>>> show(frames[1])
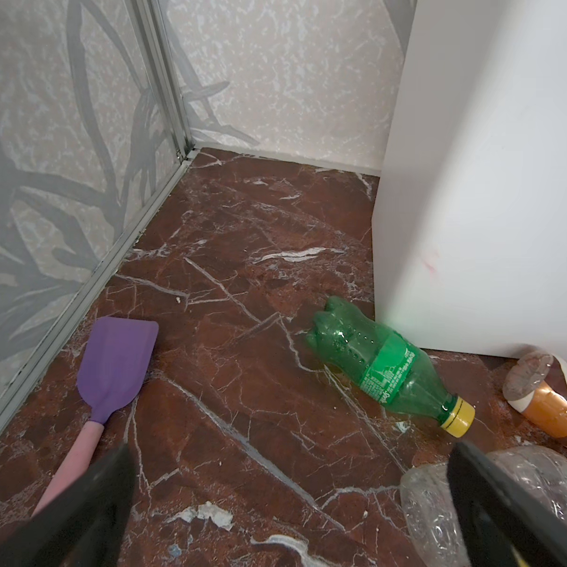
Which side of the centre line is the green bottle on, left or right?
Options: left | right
right
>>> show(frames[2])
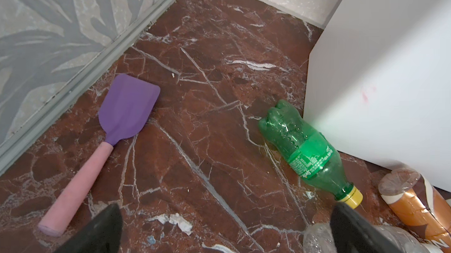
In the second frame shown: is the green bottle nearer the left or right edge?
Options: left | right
right
